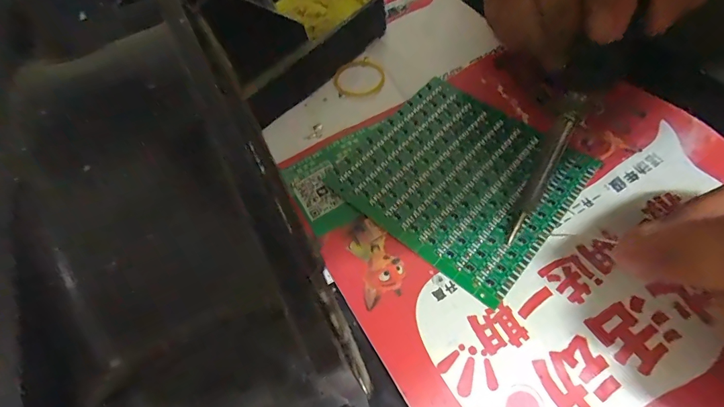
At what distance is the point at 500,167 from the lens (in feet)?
0.632

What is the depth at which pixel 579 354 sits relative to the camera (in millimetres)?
150

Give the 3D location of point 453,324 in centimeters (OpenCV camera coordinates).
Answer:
(3.7, 4.9, 15.7)

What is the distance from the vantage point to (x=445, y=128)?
0.208 meters

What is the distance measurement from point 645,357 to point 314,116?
191 mm

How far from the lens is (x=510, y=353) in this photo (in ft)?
0.496

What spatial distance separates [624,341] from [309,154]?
163mm

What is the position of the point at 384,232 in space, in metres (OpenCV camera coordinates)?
(0.011, 0.014, 0.182)

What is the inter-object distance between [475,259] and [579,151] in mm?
83

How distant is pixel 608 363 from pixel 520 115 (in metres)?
0.125

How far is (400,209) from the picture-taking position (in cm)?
18.5

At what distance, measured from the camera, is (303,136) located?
21.7 cm

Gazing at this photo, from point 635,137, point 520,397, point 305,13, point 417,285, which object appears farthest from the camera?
point 305,13

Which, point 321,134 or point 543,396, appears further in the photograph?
point 321,134

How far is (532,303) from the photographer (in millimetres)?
161

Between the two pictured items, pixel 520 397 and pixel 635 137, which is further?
pixel 635 137

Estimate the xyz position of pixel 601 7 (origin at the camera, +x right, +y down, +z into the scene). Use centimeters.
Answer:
(13.5, -11.0, 21.9)

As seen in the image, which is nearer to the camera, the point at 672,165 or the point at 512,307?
the point at 512,307

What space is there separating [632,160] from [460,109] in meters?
0.088

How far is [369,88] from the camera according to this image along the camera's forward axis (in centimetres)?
23.4

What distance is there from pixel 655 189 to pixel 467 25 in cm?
15.0

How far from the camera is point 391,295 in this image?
167 mm

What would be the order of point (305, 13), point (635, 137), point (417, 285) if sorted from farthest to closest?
point (305, 13), point (635, 137), point (417, 285)
